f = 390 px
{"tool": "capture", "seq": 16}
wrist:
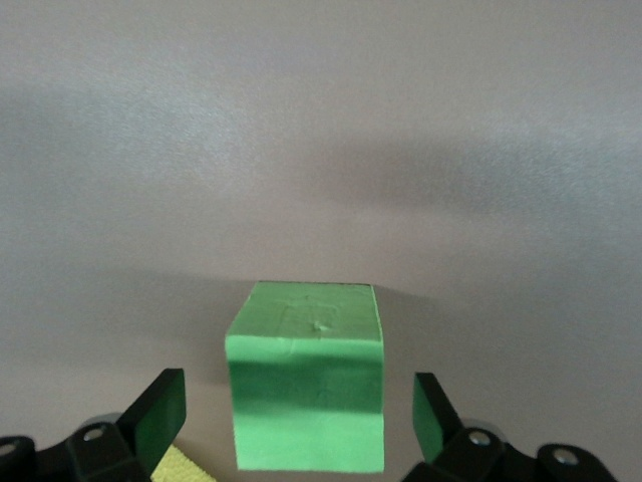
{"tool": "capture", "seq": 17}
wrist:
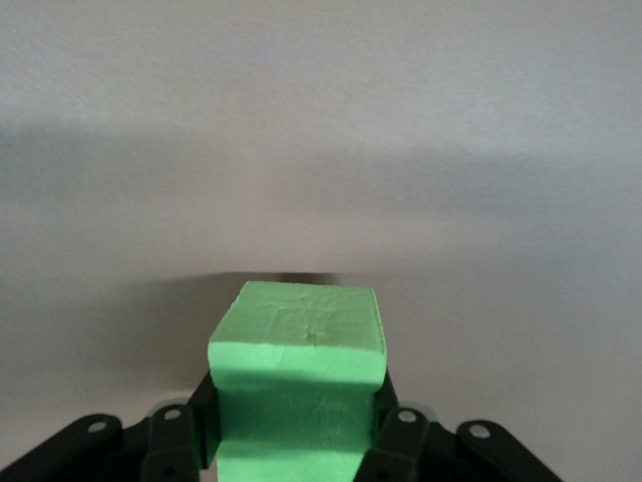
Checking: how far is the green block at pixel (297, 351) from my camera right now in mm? approximately 126 millimetres
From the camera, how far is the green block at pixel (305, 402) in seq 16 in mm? approximately 150 millimetres
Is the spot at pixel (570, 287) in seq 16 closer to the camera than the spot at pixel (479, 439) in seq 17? no
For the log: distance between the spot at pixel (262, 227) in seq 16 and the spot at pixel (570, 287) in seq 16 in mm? approximately 159 millimetres
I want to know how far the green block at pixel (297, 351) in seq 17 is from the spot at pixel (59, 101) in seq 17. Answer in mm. approximately 150 millimetres
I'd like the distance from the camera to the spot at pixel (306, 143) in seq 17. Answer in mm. approximately 189 millimetres
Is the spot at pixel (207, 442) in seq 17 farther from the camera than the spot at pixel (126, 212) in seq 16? no
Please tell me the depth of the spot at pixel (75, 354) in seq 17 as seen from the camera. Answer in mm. approximately 197 millimetres
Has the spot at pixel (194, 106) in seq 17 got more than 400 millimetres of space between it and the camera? no
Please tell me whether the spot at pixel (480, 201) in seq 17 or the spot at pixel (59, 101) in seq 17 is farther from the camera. the spot at pixel (480, 201) in seq 17
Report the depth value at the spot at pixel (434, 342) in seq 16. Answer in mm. approximately 206 millimetres
